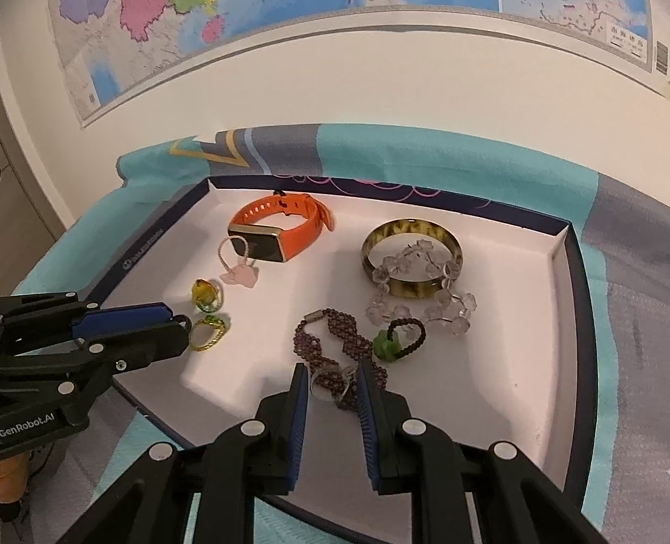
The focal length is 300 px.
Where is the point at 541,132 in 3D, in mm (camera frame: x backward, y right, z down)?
(-182, 166, -117)

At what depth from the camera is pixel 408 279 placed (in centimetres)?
15.9

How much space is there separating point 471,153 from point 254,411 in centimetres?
23.7

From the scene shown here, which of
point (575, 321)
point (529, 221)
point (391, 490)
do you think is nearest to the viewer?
point (391, 490)

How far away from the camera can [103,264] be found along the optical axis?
248 mm

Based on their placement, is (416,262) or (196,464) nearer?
(196,464)

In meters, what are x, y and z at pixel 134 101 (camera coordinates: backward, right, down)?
(-0.346, -0.317, -0.283)

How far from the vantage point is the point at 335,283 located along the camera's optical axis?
0.579 ft

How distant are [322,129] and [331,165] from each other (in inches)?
1.46

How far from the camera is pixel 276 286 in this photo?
0.599 feet

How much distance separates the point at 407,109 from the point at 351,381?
222 mm

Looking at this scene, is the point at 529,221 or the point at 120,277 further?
the point at 120,277

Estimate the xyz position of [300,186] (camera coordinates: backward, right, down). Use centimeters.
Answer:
(-22.3, -2.6, -6.6)

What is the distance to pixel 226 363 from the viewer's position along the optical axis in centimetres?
15.0

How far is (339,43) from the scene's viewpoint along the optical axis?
0.683 feet

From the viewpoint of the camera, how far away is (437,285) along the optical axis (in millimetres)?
154

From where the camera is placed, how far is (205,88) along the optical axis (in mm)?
291

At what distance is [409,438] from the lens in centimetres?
7.0

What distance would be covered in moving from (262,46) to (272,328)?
270 millimetres

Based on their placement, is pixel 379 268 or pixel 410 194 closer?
pixel 379 268

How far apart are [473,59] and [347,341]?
22.7 centimetres

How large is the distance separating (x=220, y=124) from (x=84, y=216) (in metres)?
0.296

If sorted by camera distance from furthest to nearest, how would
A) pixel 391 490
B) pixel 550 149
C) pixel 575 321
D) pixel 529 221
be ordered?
pixel 550 149 > pixel 529 221 > pixel 575 321 > pixel 391 490
